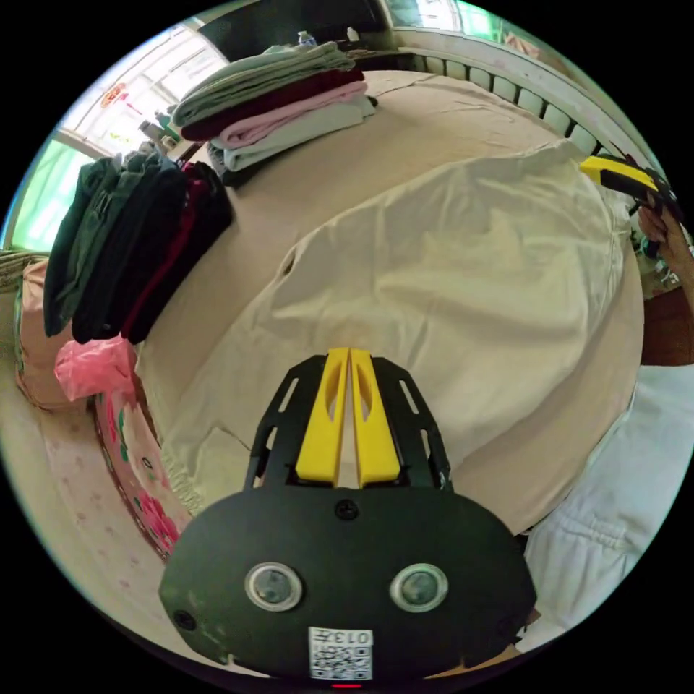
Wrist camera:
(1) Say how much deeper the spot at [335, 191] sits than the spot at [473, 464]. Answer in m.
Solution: 0.045 metres
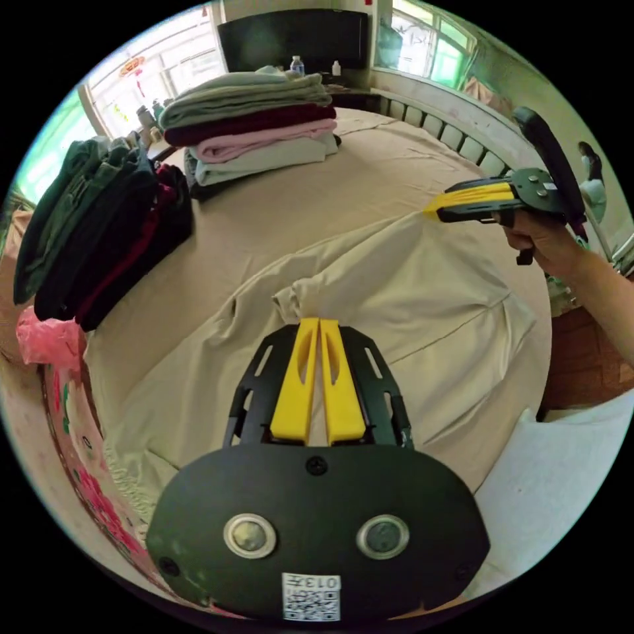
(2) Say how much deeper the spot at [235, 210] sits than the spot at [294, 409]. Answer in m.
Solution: 0.205 metres
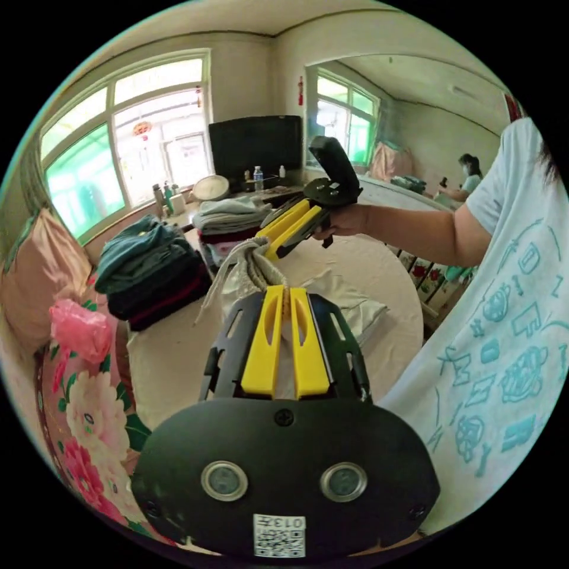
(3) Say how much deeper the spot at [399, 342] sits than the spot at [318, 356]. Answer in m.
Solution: 0.337 metres
